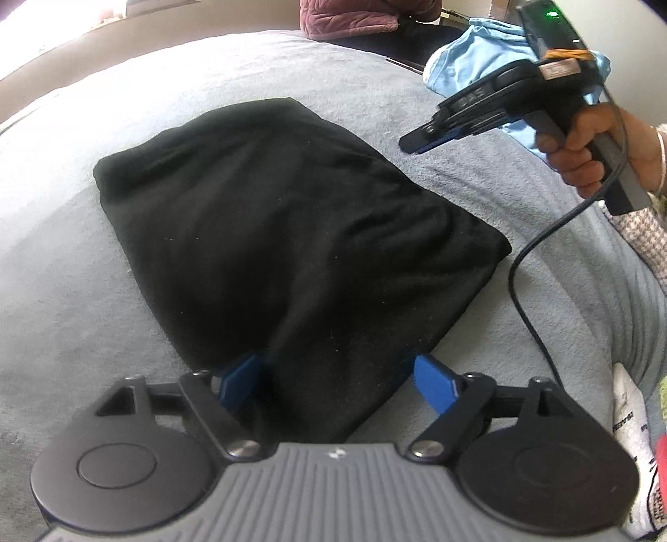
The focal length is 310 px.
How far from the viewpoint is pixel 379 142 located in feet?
0.98

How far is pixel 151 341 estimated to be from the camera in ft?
0.50

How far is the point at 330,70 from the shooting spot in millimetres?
448

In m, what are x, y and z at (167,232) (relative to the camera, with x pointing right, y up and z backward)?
(-0.118, 0.039, -0.187)

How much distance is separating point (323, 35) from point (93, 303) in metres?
0.83

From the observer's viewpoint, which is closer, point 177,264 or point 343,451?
point 343,451

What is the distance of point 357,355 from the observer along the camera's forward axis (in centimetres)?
16.3

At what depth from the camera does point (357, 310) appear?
177 mm

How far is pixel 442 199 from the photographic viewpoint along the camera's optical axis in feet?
0.78

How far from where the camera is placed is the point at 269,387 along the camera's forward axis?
147 mm

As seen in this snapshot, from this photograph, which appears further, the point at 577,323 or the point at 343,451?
the point at 577,323

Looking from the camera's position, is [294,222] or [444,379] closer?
[444,379]

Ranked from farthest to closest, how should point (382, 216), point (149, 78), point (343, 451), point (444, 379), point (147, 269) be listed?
1. point (149, 78)
2. point (382, 216)
3. point (147, 269)
4. point (444, 379)
5. point (343, 451)

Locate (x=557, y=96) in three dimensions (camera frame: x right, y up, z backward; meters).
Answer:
(0.151, 0.134, -0.143)

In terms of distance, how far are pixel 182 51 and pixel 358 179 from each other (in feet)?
2.36

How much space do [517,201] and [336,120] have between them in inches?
8.72

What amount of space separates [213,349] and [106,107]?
1.571 ft

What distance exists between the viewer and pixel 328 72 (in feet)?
1.43

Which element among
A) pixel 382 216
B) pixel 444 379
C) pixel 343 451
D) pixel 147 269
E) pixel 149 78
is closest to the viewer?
pixel 343 451

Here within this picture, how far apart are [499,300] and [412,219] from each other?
0.288 feet

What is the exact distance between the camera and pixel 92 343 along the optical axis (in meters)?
0.14

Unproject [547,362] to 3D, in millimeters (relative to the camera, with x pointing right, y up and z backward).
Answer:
(147, -52, -179)

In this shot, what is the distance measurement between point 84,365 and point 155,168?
170 mm
